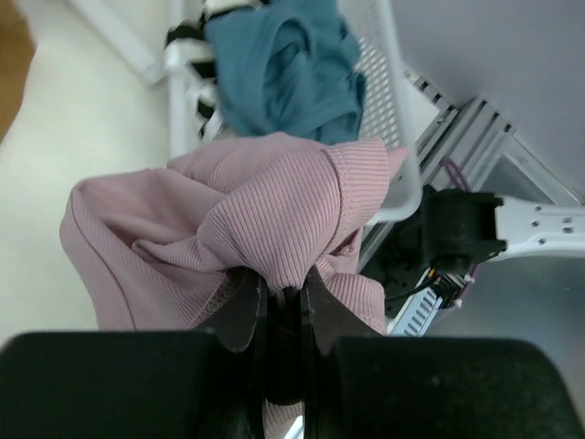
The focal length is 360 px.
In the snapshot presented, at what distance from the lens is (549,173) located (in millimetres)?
611

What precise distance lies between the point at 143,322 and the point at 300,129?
26.6cm

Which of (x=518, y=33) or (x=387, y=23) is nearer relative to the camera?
(x=387, y=23)

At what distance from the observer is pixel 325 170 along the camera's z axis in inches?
4.96

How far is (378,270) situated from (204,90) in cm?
30.3

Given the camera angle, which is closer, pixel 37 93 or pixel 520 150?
pixel 37 93

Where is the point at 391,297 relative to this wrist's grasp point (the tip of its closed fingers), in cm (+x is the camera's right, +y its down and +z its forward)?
(12.8, 7.7, 31.0)

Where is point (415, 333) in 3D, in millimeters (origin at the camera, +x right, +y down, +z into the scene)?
(161, 147, 470)

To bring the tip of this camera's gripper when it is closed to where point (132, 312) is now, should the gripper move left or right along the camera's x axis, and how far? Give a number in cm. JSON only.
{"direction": "left", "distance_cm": 5.9}

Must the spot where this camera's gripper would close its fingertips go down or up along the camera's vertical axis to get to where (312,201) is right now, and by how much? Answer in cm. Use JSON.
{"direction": "up", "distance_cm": 2.6}

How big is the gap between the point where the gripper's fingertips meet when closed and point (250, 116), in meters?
0.24

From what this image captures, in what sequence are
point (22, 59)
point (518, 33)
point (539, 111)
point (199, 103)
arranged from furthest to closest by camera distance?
point (539, 111) → point (518, 33) → point (22, 59) → point (199, 103)

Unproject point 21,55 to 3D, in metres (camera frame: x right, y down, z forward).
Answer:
(-0.317, -0.195, 0.411)

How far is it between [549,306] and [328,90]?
0.48 meters

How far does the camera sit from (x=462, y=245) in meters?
0.36

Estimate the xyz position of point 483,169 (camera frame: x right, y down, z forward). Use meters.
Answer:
(0.307, -0.086, 0.574)

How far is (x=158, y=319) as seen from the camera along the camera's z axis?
0.13 m

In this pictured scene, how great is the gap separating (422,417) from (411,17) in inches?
26.78

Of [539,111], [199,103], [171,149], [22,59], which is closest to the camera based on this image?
[171,149]

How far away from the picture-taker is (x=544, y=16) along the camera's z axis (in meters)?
0.47

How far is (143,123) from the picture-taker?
1.434ft

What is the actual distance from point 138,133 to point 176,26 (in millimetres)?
144

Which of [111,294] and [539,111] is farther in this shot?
[539,111]

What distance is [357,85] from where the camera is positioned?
1.443 ft

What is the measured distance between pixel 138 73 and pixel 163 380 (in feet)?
1.60

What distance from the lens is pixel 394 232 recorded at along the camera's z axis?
484 millimetres

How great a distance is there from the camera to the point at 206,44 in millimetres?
351
